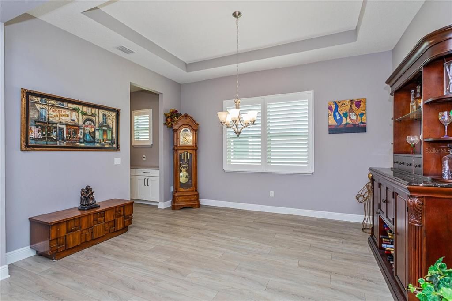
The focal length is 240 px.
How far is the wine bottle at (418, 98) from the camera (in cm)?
263.7
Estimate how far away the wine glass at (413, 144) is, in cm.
264.3
